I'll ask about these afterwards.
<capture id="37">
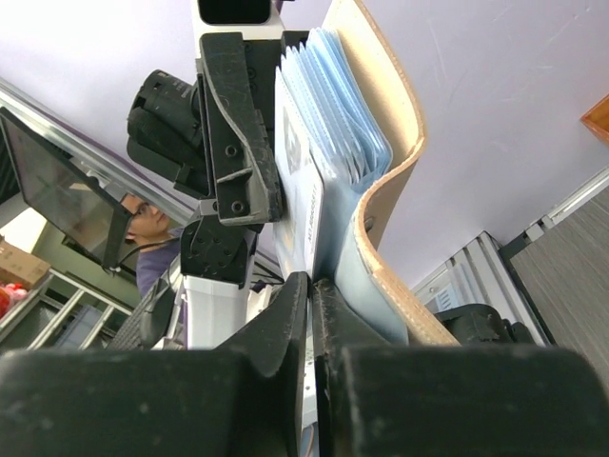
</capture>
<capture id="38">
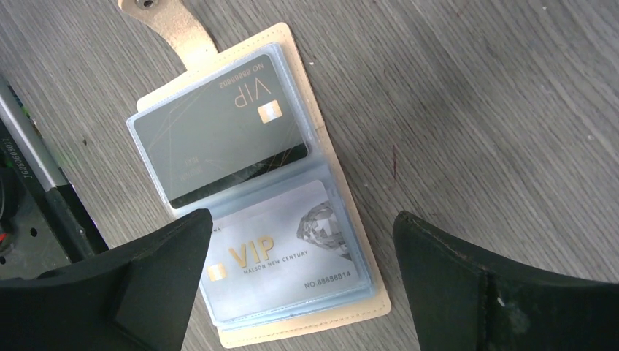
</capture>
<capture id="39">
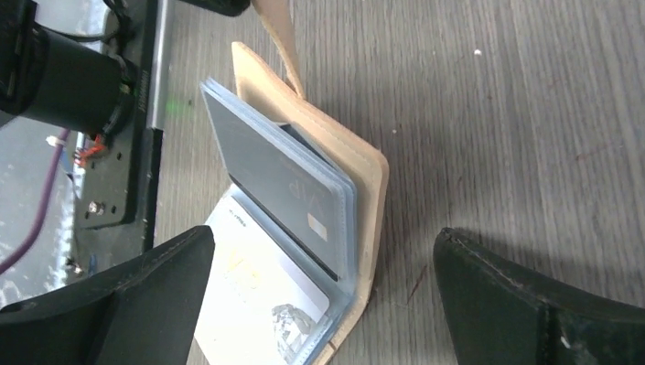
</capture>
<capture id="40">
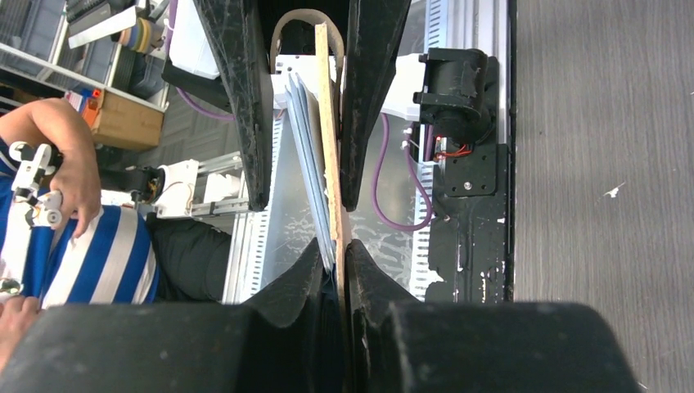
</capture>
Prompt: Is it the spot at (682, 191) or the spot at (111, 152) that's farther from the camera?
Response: The spot at (111, 152).

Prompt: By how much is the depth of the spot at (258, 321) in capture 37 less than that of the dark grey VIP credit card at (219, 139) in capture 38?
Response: 68 mm.

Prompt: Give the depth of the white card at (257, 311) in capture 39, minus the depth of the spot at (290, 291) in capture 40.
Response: 95 mm.

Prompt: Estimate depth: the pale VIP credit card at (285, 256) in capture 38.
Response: About 163 mm.

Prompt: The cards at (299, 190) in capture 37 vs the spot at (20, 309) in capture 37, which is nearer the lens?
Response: The cards at (299, 190) in capture 37.

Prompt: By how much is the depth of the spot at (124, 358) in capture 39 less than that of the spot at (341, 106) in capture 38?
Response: 73 mm.

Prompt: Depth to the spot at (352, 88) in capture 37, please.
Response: About 128 mm.

